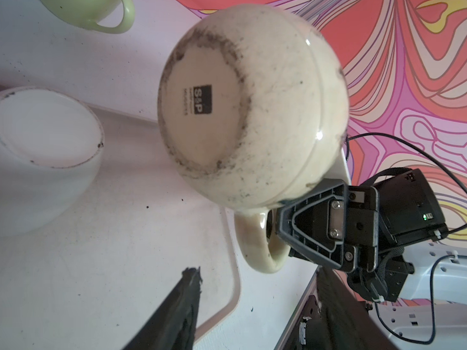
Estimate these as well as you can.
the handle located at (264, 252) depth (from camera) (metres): 0.12
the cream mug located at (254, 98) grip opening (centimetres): 9
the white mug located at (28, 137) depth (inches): 5
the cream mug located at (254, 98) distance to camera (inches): 3
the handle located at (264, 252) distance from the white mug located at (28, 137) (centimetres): 15
